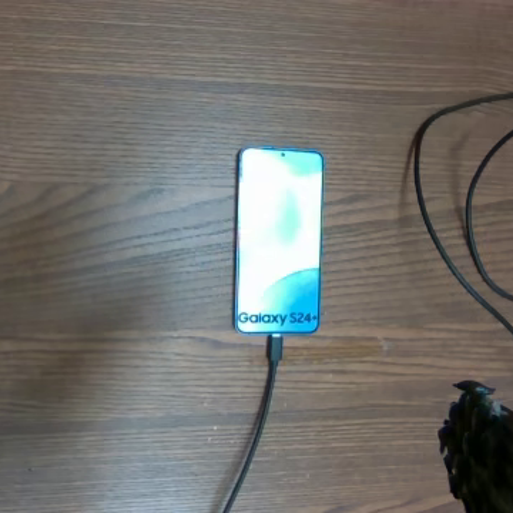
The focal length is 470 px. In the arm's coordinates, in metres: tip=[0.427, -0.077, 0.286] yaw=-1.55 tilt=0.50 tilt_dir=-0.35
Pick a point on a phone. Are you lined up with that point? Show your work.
Phone: at (282, 171)
Going straight down, the gripper lands at: (126, 299)
Error right in the picture ≈ 0.129 m
Error up in the picture ≈ 0.109 m
Picture right, in the arm's axes = (cos(yaw), sin(yaw)) = (cos(-1.55), sin(-1.55)) = (0.021, -1.000)
Picture up, in the arm's axes = (-sin(yaw), cos(yaw)) = (1.000, 0.021)
Move = error right × picture right + error up × picture up = 0.129 × (0.021, -1.000) + 0.109 × (1.000, 0.021) = (0.112, -0.127) m
Target = tip + move = (0.427, -0.077) + (0.112, -0.127) = (0.539, -0.204) m
Distance to move = √(0.112² + (-0.127)²) = 0.169 m
Lined up (within 0.02 m)? 0.169 ≥ 0.02, so no
